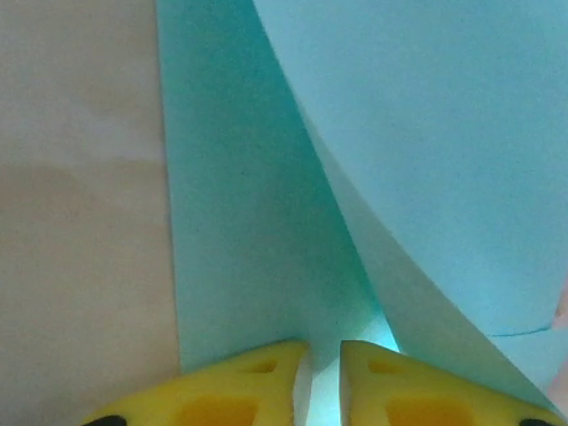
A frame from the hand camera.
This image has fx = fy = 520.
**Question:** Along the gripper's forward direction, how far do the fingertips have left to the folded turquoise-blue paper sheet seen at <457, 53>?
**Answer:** approx. 1.9 cm

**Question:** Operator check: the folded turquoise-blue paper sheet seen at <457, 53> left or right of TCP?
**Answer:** right

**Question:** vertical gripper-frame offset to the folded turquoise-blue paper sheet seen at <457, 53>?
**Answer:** 5.2 cm up

